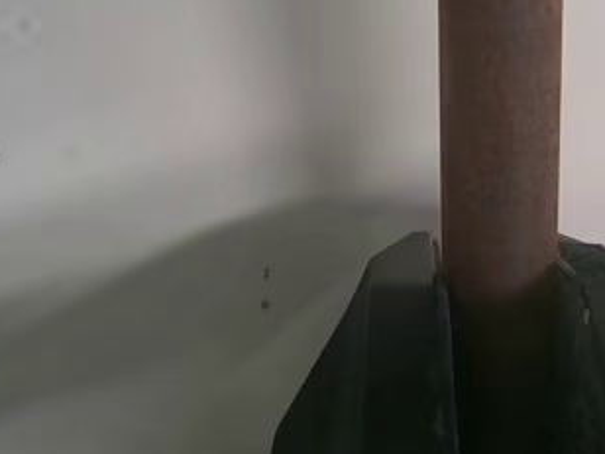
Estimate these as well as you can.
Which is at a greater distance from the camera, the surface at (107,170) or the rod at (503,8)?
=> The surface at (107,170).
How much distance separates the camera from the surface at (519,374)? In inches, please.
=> ~3.1 inches.
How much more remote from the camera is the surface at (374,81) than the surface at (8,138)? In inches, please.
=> ~0.8 inches.
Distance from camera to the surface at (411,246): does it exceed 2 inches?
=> Yes.
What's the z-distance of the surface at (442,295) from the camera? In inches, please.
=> ~3.1 inches.
